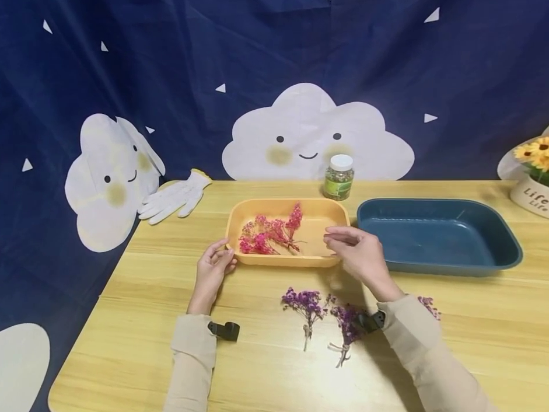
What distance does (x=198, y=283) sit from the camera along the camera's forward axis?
474mm

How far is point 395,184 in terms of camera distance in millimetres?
712

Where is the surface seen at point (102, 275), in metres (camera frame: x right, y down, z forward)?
(-0.373, 0.168, 0.554)

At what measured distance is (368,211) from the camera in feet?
2.09

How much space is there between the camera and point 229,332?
1.524ft

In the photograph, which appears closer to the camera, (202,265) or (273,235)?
(202,265)

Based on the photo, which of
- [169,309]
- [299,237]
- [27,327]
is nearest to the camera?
[27,327]

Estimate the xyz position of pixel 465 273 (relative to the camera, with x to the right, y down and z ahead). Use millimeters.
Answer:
(339, 135, 541)

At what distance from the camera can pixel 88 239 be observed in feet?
1.72

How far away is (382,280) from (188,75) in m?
0.56

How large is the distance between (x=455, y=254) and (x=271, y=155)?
448mm

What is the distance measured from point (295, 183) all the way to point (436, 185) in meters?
0.33

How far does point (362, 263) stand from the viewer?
1.374ft

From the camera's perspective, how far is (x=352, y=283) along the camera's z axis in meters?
0.53

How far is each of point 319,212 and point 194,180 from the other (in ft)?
1.20

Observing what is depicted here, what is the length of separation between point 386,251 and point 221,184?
438 millimetres

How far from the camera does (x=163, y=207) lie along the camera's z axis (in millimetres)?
694

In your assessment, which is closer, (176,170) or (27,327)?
(27,327)

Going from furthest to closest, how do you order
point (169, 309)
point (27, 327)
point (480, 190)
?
point (480, 190) → point (169, 309) → point (27, 327)

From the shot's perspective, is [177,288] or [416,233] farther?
[416,233]

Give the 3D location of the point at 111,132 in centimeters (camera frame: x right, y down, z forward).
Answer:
(-36.9, -18.6, 58.0)

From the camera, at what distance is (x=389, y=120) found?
626 mm

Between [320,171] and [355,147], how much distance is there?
0.10 meters
